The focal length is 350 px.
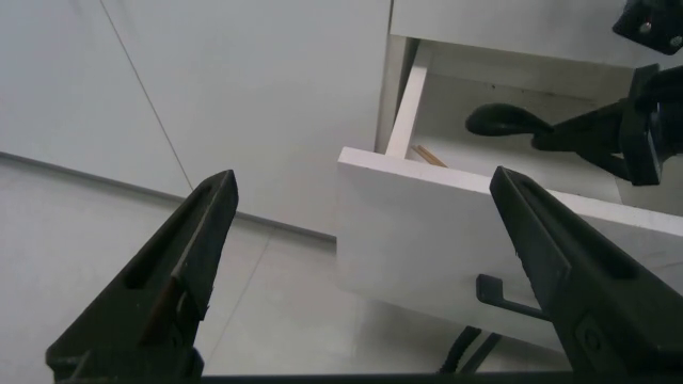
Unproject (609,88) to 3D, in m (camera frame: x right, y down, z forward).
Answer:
(0.439, -0.181, 0.552)

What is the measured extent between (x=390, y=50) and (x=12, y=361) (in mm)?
914

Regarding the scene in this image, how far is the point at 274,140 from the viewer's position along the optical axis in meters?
0.553

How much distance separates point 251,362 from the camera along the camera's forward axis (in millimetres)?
686

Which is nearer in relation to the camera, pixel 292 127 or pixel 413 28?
pixel 413 28

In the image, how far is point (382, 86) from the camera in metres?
0.431

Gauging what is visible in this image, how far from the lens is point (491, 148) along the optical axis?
20.48 inches

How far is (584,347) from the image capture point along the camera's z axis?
81 millimetres

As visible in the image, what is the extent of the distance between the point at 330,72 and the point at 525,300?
332 mm

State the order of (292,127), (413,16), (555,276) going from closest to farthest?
1. (555,276)
2. (413,16)
3. (292,127)

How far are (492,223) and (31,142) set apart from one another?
0.963 meters

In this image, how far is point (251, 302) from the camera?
2.484ft

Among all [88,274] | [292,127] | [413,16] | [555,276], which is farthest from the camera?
[88,274]

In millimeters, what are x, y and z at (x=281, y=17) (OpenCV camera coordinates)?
(-67, -208, 394)

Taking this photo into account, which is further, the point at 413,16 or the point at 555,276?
the point at 413,16

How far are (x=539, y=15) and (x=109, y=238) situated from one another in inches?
37.54

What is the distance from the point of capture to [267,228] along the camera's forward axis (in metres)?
0.862

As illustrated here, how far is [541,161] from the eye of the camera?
1.643 feet

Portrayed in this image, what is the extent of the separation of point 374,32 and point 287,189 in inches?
13.32

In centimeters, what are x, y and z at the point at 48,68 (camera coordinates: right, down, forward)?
(-48.0, -21.5, 56.1)

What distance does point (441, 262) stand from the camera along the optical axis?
30.3 centimetres

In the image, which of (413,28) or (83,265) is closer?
(413,28)

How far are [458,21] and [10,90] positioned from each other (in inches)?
31.06
